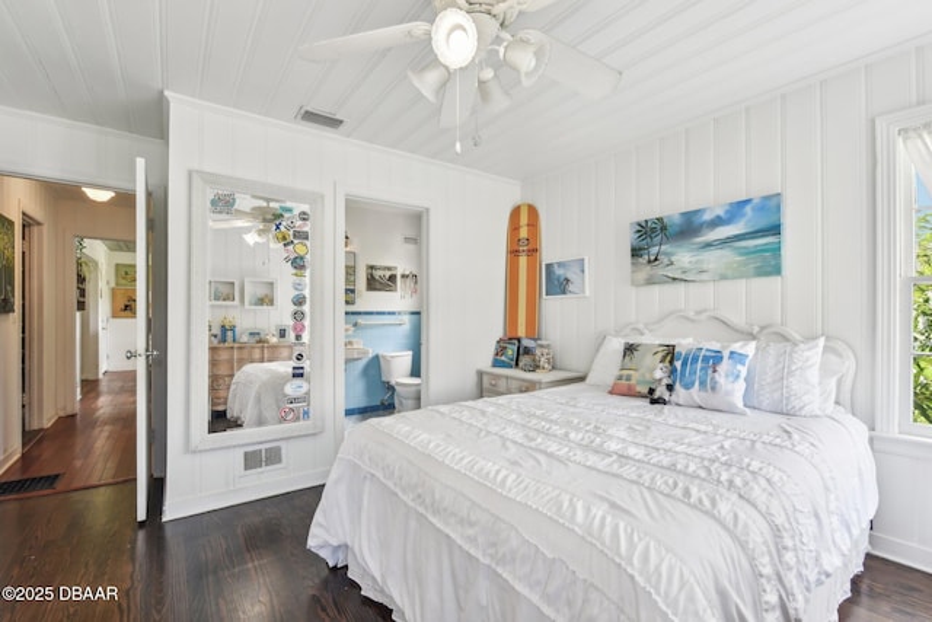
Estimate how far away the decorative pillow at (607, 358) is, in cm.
317.2
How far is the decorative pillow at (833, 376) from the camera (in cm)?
232.0
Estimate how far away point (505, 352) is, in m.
4.086
